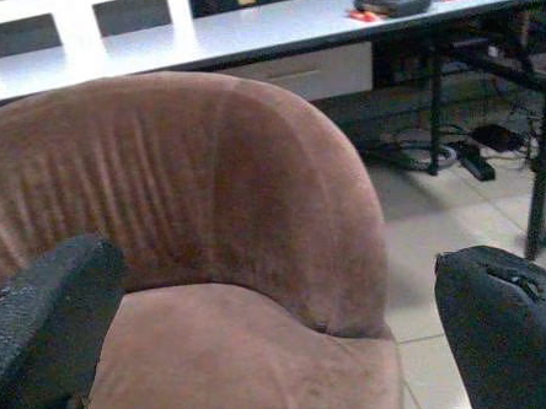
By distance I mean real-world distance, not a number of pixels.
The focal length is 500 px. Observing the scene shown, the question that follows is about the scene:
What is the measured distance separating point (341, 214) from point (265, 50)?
0.46 metres

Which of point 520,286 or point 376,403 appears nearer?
point 520,286

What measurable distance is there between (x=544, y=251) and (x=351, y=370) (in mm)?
985

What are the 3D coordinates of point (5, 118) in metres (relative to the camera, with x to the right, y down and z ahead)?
(-0.469, -0.151, 0.853)

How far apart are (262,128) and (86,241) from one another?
27.88 inches

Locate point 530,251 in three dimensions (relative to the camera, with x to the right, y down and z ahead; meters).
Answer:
(0.699, 0.130, 1.402)

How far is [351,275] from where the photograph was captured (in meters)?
0.68

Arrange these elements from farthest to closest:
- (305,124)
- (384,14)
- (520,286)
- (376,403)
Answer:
(384,14) > (305,124) > (376,403) > (520,286)

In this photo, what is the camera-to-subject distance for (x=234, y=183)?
81.0cm

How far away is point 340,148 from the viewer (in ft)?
2.38

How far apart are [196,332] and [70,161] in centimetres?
36.5

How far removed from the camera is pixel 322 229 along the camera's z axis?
687 millimetres

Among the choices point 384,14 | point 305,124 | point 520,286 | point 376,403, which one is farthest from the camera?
point 384,14

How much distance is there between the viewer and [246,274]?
84.6 cm

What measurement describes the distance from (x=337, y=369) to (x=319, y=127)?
1.145 feet

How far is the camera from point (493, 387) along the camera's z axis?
0.274 feet

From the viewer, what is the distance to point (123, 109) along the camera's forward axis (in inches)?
33.86

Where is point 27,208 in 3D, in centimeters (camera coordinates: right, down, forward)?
(-41.8, 0.7, 82.6)

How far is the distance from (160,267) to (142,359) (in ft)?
0.68

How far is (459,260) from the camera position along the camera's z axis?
0.09 metres

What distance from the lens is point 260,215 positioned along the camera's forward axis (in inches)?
30.74

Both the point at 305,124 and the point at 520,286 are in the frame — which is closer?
the point at 520,286

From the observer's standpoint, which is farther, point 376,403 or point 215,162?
point 215,162
